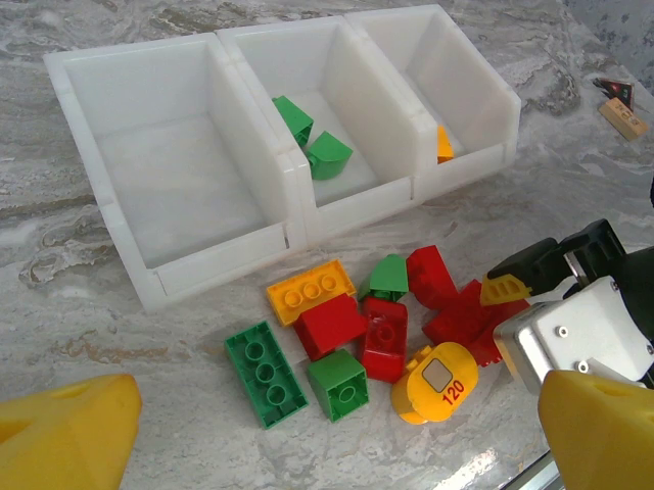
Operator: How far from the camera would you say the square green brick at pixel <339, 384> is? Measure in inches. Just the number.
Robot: 10.4
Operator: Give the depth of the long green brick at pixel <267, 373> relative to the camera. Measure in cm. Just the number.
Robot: 26.9
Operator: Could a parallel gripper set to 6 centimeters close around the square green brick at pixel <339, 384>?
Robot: Yes.
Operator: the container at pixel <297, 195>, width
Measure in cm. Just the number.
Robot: 18.2
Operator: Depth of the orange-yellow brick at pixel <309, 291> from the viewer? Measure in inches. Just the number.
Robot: 12.2
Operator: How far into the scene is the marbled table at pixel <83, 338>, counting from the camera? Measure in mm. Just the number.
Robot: 265
